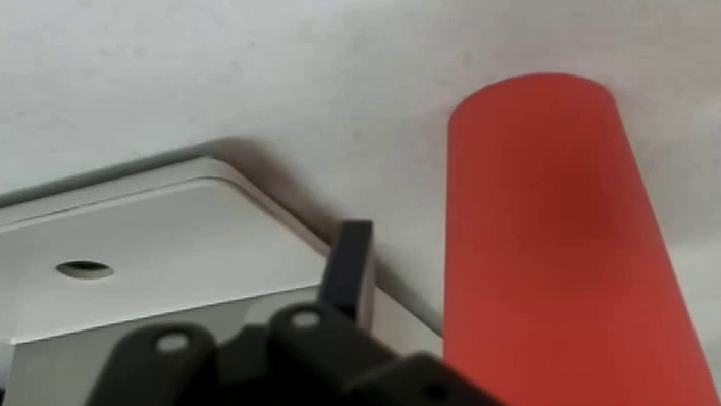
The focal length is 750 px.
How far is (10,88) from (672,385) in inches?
8.06

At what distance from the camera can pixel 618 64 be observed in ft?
0.747

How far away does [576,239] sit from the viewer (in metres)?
0.193

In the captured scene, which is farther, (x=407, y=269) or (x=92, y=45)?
(x=407, y=269)

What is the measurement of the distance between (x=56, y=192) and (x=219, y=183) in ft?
0.272

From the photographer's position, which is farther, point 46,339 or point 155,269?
point 46,339

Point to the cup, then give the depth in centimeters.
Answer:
(557,246), 19.3 centimeters

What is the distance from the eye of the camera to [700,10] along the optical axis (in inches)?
8.07

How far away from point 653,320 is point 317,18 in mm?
120

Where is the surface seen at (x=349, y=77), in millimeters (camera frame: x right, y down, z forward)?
(-3, -39, 232)

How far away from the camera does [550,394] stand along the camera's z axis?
173 mm

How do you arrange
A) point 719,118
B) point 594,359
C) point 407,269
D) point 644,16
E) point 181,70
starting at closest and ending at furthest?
point 594,359 → point 644,16 → point 181,70 → point 719,118 → point 407,269

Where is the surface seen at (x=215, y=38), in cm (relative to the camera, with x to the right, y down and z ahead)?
(-4.1, -4.7, 21.6)

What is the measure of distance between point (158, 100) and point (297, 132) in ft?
0.151

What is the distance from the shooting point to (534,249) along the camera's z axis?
194mm

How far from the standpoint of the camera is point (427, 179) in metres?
0.292

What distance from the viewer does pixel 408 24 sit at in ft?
0.691

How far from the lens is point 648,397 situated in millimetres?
170
